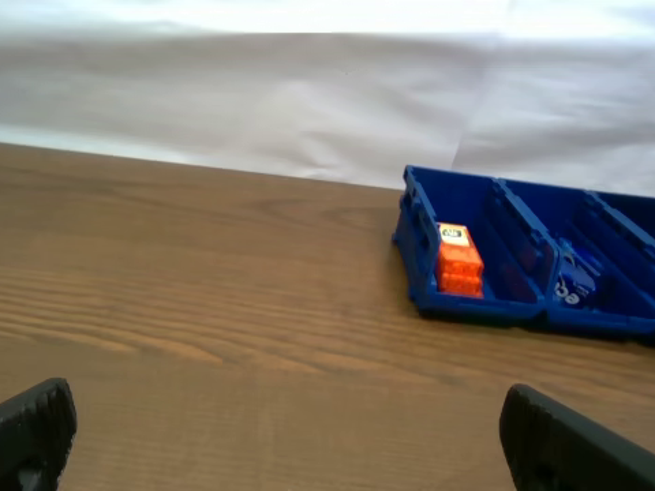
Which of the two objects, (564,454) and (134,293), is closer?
(564,454)

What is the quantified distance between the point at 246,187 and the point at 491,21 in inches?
13.67

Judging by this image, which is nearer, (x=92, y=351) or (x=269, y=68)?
(x=92, y=351)

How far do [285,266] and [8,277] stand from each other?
9.64 inches

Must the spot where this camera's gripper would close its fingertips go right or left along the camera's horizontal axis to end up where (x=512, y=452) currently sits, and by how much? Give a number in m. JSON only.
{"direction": "right", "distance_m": 0.047}

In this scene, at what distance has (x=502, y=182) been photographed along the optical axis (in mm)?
487

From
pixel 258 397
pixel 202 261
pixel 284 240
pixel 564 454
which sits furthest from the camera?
pixel 284 240

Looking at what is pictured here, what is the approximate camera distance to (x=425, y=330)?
1.271 ft

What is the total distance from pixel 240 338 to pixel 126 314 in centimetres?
9.5

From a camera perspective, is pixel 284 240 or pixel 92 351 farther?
pixel 284 240

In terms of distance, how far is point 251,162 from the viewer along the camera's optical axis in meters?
0.61

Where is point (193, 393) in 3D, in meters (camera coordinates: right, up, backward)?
(-0.090, -0.099, -0.288)

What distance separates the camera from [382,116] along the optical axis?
1.914 ft

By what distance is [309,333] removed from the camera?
35.9 centimetres

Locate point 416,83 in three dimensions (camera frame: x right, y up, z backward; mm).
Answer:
(109, 200, -562)

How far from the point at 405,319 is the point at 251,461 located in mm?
190

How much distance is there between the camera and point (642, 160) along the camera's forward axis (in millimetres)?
637

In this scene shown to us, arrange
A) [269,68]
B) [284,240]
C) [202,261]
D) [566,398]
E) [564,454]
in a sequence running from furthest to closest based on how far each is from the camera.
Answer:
1. [269,68]
2. [284,240]
3. [202,261]
4. [566,398]
5. [564,454]

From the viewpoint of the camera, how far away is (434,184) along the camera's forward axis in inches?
19.47

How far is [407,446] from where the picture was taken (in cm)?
28.6

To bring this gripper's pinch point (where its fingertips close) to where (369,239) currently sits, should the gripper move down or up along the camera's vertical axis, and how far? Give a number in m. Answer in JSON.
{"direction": "up", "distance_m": 0.043}

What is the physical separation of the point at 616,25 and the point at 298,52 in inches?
14.33

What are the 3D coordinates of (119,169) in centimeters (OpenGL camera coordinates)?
(-27.5, 10.1, -55.8)

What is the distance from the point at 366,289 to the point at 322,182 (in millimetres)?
243

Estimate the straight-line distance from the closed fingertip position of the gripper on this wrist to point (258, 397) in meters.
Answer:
0.21

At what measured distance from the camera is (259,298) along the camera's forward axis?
386 mm

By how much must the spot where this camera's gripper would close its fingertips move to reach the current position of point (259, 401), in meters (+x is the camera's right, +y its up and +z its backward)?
(-0.035, -0.069, -0.198)
